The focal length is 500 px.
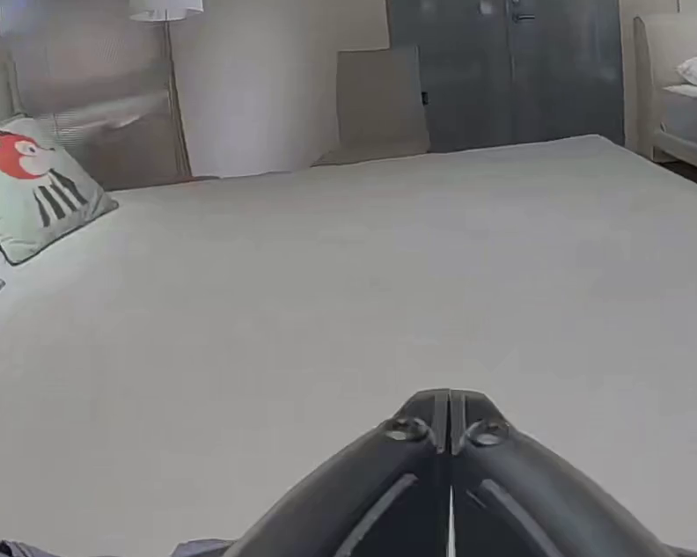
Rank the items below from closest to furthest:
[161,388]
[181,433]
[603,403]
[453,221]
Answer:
[603,403]
[181,433]
[161,388]
[453,221]

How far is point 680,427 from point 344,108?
193.3cm

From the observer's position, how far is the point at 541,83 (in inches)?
105.43

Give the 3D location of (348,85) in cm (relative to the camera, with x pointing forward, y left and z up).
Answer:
(202.3, 1.7, 80.9)

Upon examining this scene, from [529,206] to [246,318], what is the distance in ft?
1.746

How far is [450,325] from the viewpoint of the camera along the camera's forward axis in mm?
559

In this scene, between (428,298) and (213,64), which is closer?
(428,298)

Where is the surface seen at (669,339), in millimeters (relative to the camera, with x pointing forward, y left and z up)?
(434, -316, -75)

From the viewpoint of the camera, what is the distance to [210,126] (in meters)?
3.014

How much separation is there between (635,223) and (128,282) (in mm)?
847

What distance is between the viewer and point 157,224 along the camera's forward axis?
1144mm

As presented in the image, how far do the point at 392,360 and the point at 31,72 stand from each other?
1.940 metres

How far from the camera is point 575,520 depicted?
6.7cm

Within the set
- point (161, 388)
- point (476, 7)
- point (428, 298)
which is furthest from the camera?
point (476, 7)

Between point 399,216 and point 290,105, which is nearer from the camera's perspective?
point 399,216

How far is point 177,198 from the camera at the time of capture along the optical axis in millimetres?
1353

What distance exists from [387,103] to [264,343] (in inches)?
64.25

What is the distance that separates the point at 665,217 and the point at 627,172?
0.292 metres

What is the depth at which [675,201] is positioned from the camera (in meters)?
0.747

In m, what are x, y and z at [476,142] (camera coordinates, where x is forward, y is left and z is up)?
(2.884, -0.770, 0.824)

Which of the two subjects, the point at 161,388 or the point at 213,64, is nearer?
the point at 161,388

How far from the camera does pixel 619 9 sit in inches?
94.33

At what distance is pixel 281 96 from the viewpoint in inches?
113.70
